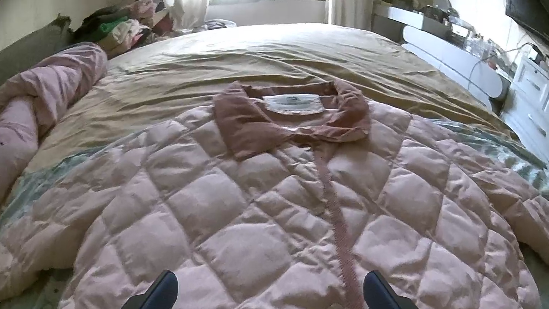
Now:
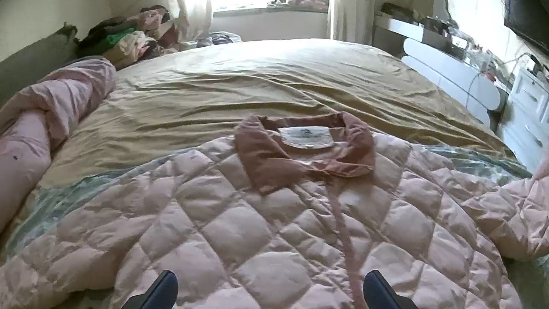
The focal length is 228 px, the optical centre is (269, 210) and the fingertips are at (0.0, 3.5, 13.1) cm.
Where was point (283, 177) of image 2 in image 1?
[263, 141]
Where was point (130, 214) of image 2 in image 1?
[97, 187]
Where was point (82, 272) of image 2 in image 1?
[46, 249]
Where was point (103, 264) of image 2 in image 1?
[65, 239]
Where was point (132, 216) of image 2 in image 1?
[99, 189]
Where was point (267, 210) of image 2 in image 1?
[242, 176]
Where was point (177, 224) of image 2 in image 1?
[142, 194]
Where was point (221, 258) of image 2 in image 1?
[185, 230]
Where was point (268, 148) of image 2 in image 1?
[249, 113]
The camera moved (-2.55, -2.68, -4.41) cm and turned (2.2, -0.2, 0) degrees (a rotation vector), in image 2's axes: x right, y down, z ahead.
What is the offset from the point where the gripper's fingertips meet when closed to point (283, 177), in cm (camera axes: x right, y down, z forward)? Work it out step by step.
Same point in image 1: (263, 141)
Lens distortion: small
Corrected for the turn = (263, 141) rotated by (-2.2, 0.2, 0) degrees = (264, 150)
Parallax in y = 150 - 177 = -27 px
Pixels from centre = 150 - 210 = -60 px
Depth = (focal length · move down - pixels from centre · move ahead) / parallax = (228 · (-2.68) - (-60) · (-4.41)) / (-27) = (-611.04 - 264.6) / (-27) = -875.64 / (-27) = 32.4 cm
Right of the camera = (x - centre x) · depth / focal length = (283 - 269) · 32.4 / 228 = 2.0 cm
Down from the camera = (y - centre y) · depth / focal length = (177 - 210) · 32.4 / 228 = -4.7 cm
Offset = (right, down, depth) - fingertips = (2.0, -4.7, 32.4) - (0.0, 3.5, 13.1) = (2.0, -8.2, 19.3) cm
Is that point where the fingertips would close? no
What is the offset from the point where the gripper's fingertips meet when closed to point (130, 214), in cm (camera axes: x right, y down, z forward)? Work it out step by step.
Same point in image 1: (97, 187)
Lens distortion: too large to triangulate
Estimated depth ≈ 28.4 cm
Right of the camera ≈ -20.0 cm
Down from the camera ≈ 0.6 cm
Offset = (right, down, depth) - fingertips = (-20.0, 0.6, 28.4) - (0.0, 3.5, 13.1) = (-20.0, -2.9, 15.3) cm
Is that point where the fingertips would close? no
